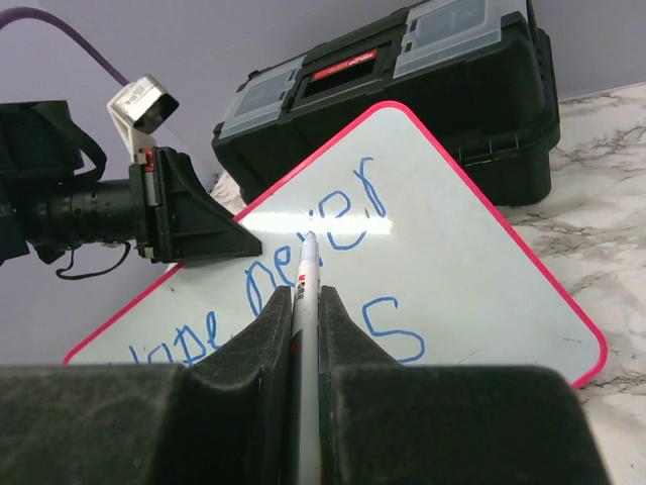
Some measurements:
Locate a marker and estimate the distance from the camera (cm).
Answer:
[304, 278], 15 centimeters
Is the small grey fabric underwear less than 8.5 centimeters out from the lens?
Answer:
This photo doesn't show any small grey fabric underwear.
